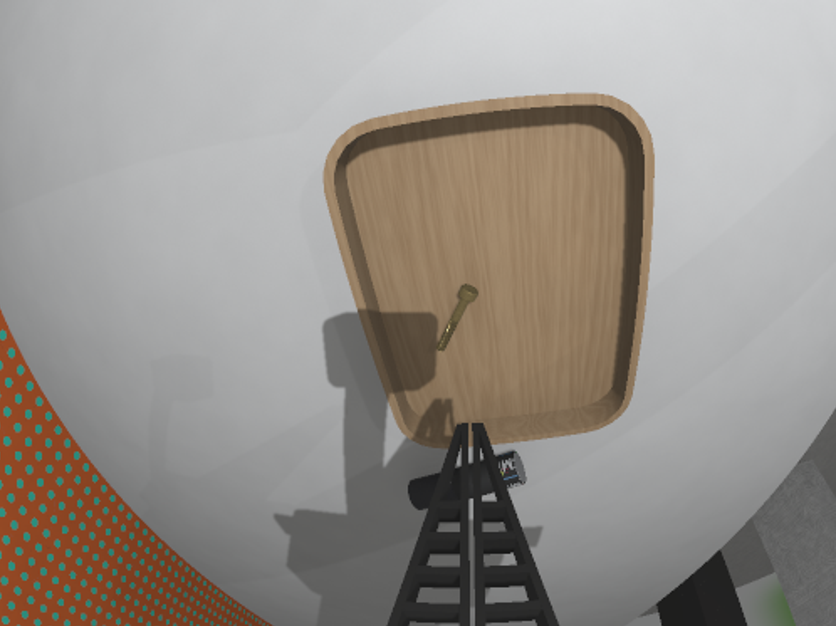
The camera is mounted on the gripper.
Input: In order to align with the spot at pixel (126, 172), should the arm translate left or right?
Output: From what I can see, left.
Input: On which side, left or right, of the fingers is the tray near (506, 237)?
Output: From what I can see, right.
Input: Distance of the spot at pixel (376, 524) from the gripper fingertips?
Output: roughly 22.1 cm
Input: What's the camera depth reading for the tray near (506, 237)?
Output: Depth: 14.8 cm.
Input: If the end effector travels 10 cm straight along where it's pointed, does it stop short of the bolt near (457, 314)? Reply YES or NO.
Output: NO.
